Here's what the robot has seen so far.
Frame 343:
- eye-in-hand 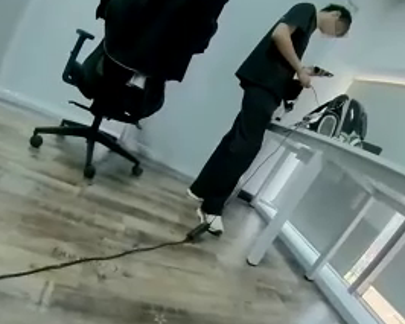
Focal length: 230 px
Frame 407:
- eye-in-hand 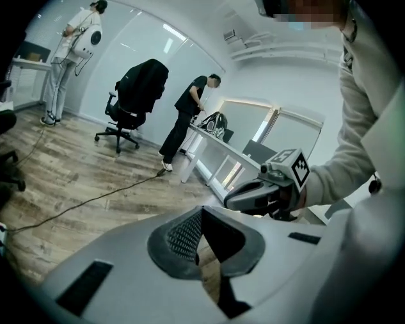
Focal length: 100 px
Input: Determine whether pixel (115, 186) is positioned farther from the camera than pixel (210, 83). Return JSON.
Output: {"answer": false}
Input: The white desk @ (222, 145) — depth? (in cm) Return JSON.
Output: {"answer_cm": 89.6}
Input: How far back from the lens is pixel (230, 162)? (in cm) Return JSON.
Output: {"answer_cm": 170.5}
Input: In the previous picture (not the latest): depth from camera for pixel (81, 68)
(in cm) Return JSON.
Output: {"answer_cm": 113.8}
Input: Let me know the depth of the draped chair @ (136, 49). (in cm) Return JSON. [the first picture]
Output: {"answer_cm": 98.6}
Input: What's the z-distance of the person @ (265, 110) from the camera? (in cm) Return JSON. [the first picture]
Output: {"answer_cm": 143.3}
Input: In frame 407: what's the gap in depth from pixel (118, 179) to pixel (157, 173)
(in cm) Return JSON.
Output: {"answer_cm": 40.4}
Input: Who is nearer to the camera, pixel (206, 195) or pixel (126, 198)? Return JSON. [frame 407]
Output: {"answer": "pixel (126, 198)"}
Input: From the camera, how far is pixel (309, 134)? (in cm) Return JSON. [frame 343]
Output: {"answer_cm": 109.7}
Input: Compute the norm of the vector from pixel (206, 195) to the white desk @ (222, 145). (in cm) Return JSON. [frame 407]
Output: {"answer_cm": 80.7}
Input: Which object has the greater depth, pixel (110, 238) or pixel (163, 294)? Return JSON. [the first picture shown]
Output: {"answer": "pixel (110, 238)"}
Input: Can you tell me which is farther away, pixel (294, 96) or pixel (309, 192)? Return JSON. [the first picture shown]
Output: {"answer": "pixel (309, 192)"}
